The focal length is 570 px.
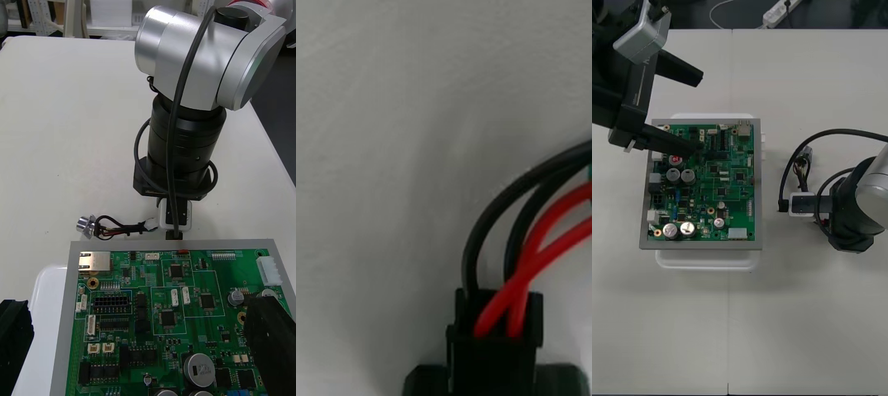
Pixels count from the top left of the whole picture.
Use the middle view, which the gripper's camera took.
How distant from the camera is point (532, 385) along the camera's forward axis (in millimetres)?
95

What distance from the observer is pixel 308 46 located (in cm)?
7.8

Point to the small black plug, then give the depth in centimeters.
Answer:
[493, 350], 9.3 centimeters

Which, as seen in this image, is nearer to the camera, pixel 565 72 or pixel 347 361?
pixel 565 72

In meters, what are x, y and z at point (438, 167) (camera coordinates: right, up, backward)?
(-0.001, 0.005, -0.085)

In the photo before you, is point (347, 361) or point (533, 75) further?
point (347, 361)

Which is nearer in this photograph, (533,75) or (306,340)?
(533,75)

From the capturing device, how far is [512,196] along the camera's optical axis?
0.083 meters

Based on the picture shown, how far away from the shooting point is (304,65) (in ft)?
0.259

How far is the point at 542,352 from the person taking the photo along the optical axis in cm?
10.0

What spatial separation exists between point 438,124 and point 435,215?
0.049 ft

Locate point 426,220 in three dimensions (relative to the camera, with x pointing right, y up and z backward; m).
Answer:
(-0.003, -0.003, -0.090)

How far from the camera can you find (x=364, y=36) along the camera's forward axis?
0.076 meters

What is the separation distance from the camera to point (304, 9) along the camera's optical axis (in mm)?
75

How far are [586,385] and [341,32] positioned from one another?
7.0 cm

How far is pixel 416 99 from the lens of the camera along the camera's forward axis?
0.080 m

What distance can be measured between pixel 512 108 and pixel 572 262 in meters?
0.028

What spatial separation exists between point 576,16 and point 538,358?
0.059 meters
